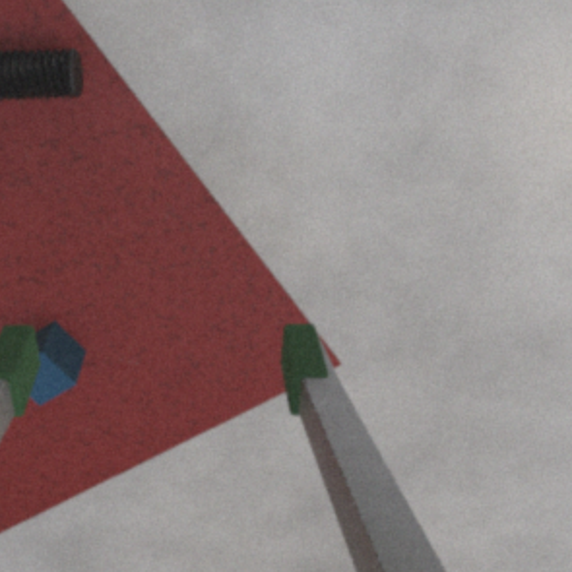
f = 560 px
Q1. What's the depth to the block seen at [57, 363] (inches)? Answer in JSON.
A1. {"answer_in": 8.5}

Q2. Camera distance of point [565, 55] (inches)? Answer in JSON.
A2. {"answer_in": 7.7}

Q3. Estimate the camera's range to point [225, 8]. Measure in inches. Answer in JSON.
A3. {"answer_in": 6.7}

Q4. From the block seen at [57, 363], how far is point [161, 357] (inches)? Answer in JSON.
A4. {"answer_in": 1.8}

Q5. Measure how far point [266, 423] and point [565, 55] are from each other. Measure in inches. Answer in JSON.
A5. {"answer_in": 7.5}

Q6. Find the distance between point [61, 309] and the camera. Measure in inches. Answer in JSON.
A6. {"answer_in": 8.9}

